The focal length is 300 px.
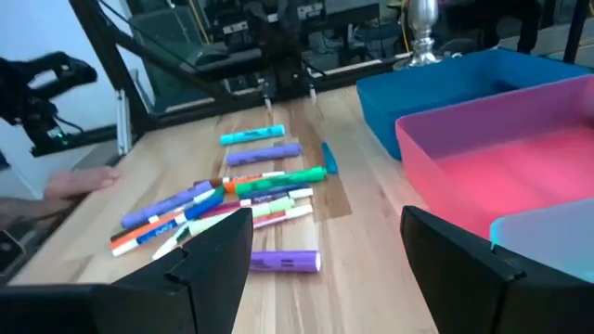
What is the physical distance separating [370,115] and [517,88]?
0.248 metres

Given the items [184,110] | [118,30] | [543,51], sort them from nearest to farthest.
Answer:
[118,30] < [184,110] < [543,51]

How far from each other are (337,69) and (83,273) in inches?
28.02

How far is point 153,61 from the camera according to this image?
65.3 centimetres

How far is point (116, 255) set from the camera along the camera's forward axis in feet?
1.137

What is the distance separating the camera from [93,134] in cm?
74.3

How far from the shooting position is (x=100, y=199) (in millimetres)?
476

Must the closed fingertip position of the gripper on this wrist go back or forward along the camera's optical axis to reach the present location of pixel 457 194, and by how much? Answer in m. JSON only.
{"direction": "forward", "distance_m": 0.127}

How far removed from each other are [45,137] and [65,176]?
279 millimetres

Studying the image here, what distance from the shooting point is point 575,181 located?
0.982 ft

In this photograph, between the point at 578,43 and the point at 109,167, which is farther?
the point at 578,43

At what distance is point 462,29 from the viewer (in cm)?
268.1

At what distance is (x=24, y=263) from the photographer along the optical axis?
14.41 inches

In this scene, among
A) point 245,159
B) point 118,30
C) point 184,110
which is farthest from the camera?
point 184,110

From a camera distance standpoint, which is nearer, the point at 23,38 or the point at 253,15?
the point at 253,15

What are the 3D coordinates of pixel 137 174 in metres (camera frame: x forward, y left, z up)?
(0.530, 0.293, -0.015)

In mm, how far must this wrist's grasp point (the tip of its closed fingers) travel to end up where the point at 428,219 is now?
33

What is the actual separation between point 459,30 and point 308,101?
269.3 centimetres

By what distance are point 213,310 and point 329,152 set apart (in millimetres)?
381

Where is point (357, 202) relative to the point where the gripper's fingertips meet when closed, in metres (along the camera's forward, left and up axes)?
(0.233, -0.052, -0.023)

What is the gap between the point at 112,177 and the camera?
53.1cm

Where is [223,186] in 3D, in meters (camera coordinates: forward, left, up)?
(0.413, 0.110, -0.027)

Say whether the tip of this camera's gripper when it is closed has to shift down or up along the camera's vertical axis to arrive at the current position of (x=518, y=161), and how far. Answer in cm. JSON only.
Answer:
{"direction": "up", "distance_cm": 2.4}

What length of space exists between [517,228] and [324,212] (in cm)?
18.6

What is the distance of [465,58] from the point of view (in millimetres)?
509

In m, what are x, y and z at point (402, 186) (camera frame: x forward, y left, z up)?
(0.351, -0.116, -0.023)

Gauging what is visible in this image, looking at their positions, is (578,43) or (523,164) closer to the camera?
(523,164)
